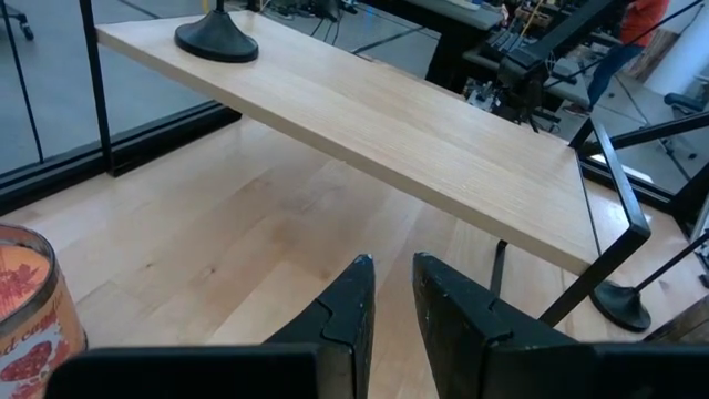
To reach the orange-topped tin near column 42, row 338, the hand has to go left.
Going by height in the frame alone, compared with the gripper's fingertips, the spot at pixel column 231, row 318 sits lower.
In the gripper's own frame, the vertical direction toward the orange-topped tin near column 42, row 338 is down.
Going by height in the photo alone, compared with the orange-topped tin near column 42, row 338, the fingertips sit higher.
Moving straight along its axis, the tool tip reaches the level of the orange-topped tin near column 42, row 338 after 5.1 centimeters.
